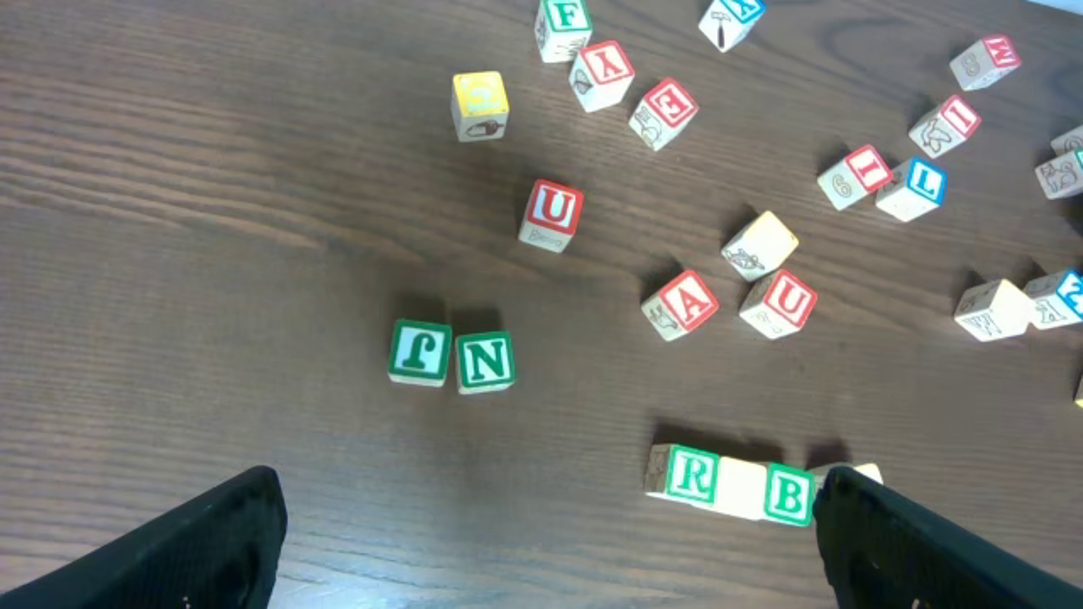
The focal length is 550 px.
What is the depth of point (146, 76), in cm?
33.1
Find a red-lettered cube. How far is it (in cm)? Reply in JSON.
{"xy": [682, 305], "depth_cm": 33.0}
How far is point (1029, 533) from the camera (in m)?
0.374
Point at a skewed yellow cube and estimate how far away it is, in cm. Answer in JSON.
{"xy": [479, 98], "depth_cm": 33.8}
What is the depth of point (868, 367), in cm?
38.1
